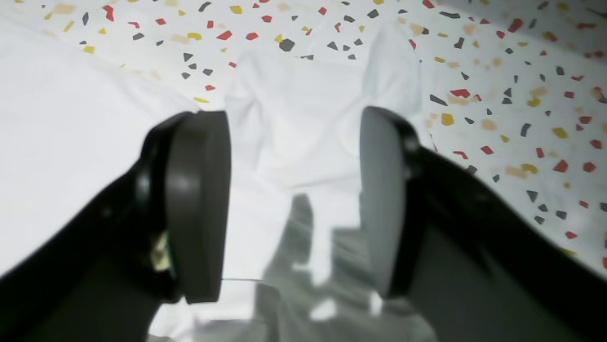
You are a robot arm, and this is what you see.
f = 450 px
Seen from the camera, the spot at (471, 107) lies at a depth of 385 millimetres.
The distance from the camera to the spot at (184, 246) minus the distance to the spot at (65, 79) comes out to -272 millimetres.
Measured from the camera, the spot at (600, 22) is 427 millimetres away.
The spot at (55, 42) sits 372 millimetres from the camera.
